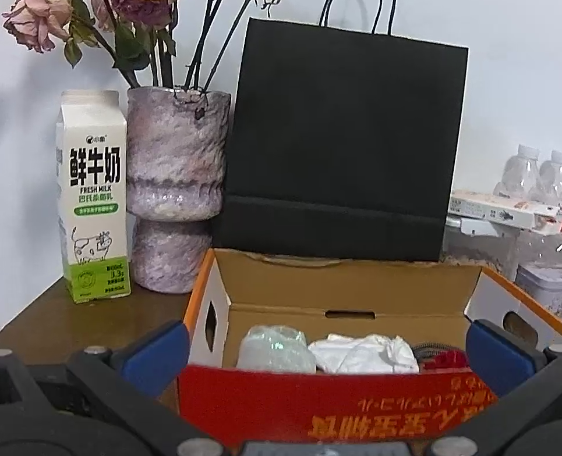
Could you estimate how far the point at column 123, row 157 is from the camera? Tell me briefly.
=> The point at column 123, row 157 sits about 44.3 cm away.
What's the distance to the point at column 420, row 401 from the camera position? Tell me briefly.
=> Around 26.4 cm.
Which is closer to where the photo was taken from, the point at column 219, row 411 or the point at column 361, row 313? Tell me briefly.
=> Pretty sure it's the point at column 219, row 411.
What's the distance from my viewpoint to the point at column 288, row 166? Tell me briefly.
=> It's roughly 46.6 cm from the lens.
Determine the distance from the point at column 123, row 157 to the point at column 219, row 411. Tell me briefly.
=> That's roughly 29.6 cm.
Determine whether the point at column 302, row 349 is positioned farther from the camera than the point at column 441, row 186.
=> nope
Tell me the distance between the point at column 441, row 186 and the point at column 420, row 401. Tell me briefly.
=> Roughly 26.9 cm in a straight line.
